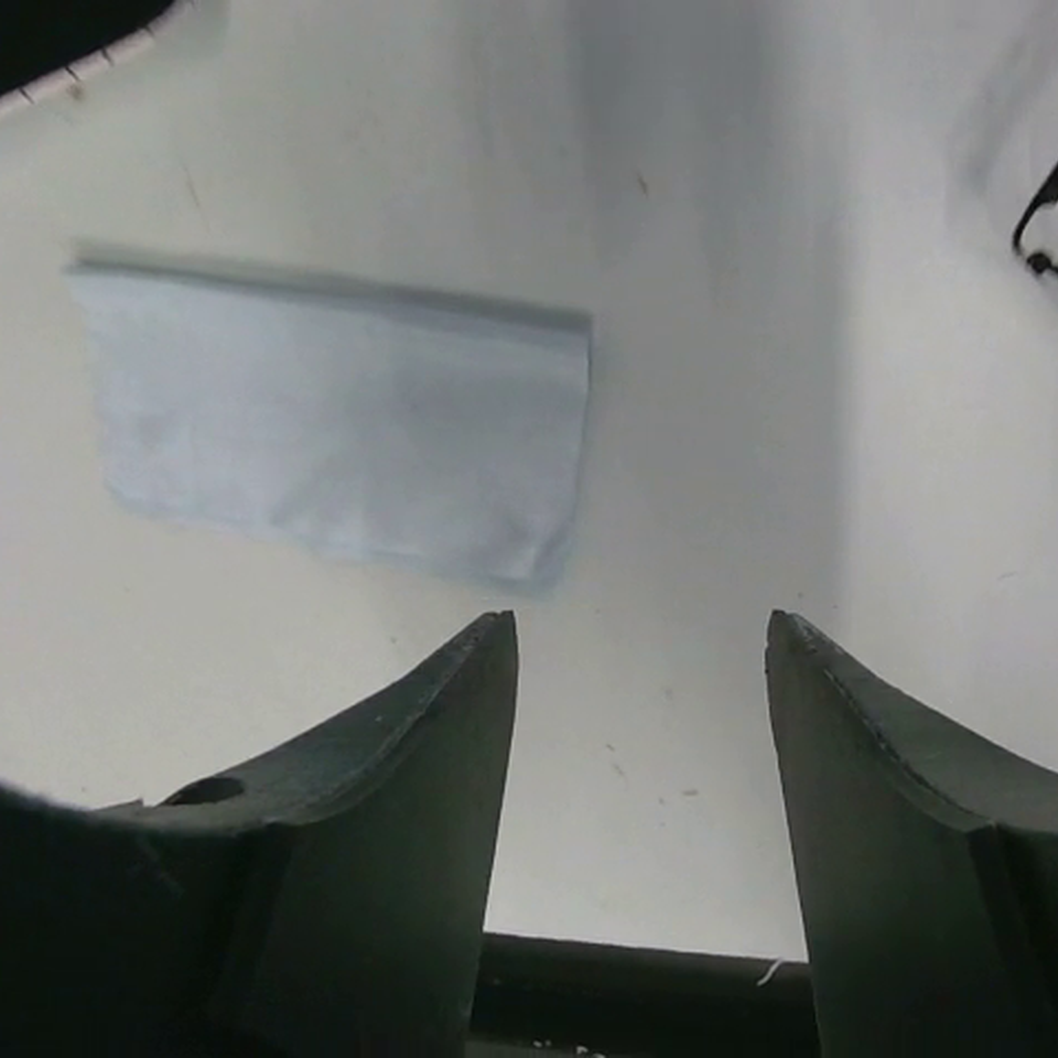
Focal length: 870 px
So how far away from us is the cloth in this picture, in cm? Around 22.2 centimetres
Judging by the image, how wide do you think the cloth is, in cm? Around 6.9 centimetres
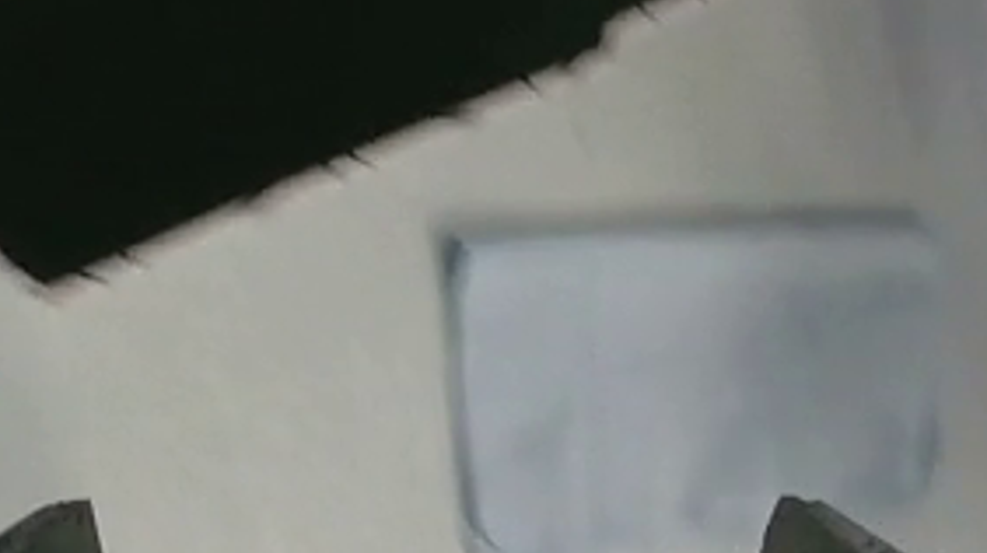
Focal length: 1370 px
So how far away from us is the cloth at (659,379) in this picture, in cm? Around 29.6 centimetres
